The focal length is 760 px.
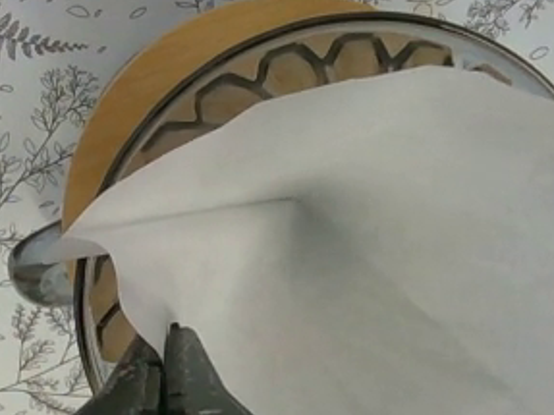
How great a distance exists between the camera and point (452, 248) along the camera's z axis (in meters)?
0.154

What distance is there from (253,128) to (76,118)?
17.2 cm

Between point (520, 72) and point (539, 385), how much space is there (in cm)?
6.0

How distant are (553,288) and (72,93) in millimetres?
198

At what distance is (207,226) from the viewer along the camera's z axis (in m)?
0.148

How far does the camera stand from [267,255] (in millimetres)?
159

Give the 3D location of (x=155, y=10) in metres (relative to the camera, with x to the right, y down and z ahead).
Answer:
(-0.046, -0.074, 0.287)

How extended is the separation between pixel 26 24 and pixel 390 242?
0.185 metres

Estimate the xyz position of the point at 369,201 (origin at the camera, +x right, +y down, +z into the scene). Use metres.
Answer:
(0.018, -0.001, 0.154)

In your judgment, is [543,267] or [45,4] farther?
[45,4]

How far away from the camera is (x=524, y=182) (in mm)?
146

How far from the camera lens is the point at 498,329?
0.154 metres

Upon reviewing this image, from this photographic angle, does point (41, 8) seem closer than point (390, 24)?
No

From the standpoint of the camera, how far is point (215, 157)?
0.444 ft

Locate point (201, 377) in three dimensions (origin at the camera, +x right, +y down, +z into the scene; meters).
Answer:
(-0.012, 0.026, 0.115)

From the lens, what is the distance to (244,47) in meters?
0.140

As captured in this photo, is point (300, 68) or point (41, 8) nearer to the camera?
point (300, 68)

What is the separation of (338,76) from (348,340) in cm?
5.4

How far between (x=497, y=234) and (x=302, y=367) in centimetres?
4.7

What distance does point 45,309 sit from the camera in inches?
11.94

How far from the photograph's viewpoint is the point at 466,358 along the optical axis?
155 millimetres
